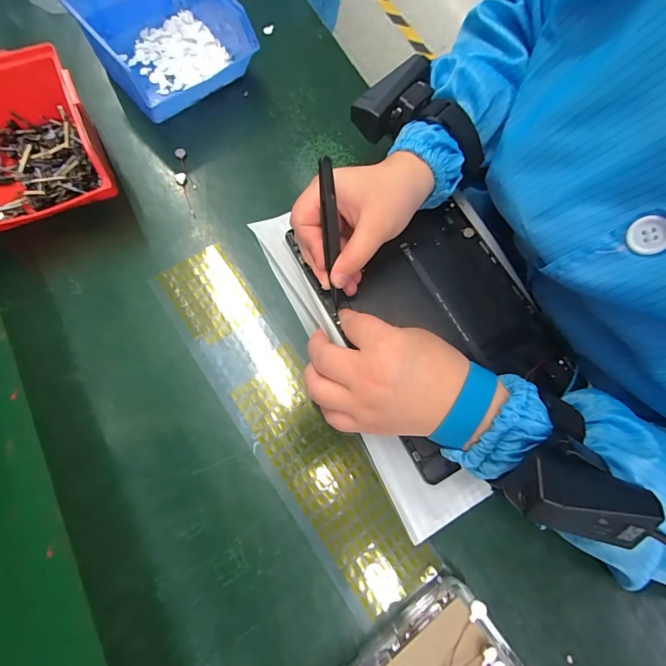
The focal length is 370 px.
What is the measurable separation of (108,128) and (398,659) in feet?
1.606

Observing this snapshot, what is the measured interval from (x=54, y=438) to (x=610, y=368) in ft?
1.338

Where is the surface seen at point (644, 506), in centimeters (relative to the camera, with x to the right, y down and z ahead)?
(15.9, 8.9, 19.1)

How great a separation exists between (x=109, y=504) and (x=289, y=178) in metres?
0.305

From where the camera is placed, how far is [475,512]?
276 millimetres

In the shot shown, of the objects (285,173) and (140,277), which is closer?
(140,277)

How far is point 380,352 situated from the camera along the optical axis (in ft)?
0.768

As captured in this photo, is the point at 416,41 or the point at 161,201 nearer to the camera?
the point at 161,201

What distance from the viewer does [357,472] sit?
27.8cm

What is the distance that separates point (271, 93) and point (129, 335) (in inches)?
11.05

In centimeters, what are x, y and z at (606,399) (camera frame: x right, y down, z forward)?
(17.7, 4.3, 24.2)

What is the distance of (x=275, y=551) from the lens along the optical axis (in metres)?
0.263

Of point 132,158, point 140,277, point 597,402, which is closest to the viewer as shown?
point 597,402

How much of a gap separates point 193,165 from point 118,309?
0.152 metres

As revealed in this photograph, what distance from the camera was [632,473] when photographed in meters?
0.208

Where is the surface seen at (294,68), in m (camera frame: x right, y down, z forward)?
(-0.041, -0.278, 0.394)

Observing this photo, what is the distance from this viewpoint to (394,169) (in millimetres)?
279

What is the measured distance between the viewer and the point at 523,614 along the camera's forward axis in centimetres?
25.7

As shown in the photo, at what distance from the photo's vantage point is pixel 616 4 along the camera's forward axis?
7.73 inches

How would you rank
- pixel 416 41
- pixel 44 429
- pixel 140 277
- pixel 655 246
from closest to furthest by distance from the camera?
pixel 655 246 → pixel 44 429 → pixel 140 277 → pixel 416 41

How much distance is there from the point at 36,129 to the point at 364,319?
351 mm

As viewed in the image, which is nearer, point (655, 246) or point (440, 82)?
point (655, 246)

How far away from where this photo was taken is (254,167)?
14.02 inches
